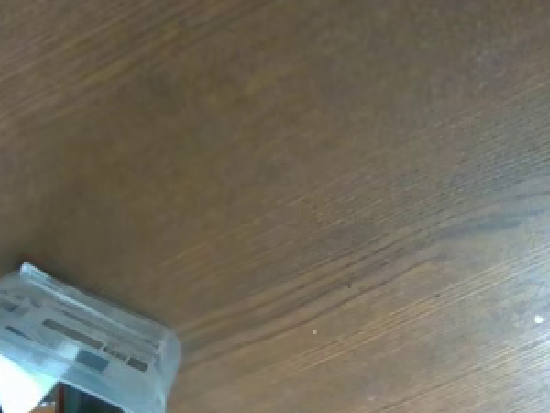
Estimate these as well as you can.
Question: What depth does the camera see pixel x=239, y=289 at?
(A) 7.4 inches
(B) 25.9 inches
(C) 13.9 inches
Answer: (C)

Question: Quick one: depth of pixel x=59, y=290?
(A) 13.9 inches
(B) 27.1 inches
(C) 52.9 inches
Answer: (A)

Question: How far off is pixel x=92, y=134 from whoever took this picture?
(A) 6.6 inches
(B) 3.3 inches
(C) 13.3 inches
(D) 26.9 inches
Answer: (C)

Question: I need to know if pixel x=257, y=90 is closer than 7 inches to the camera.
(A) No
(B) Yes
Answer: (A)

